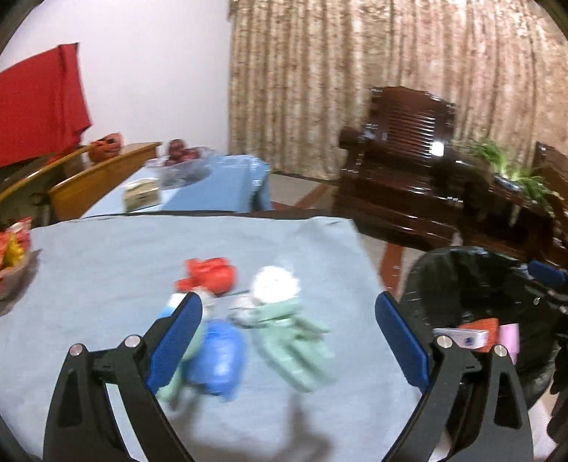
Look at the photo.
> How far is the pale green glove seen at [293, 338] from where the picture was taken?
The depth of the pale green glove seen at [293, 338] is 24.0 centimeters.
> Estimate depth: the white paper ball seen at [274, 282].
From where the picture was taken, the white paper ball seen at [274, 282] is about 29.4 centimeters away.
> What depth would a depth sensor at the camera report for the blue wad seen at [218, 356]?
The blue wad seen at [218, 356] sits 19.7 centimeters from the camera.
> What's the camera's distance to the light blue tablecloth seen at [101, 273]?
The camera's distance to the light blue tablecloth seen at [101, 273] comes out to 33.5 centimeters.
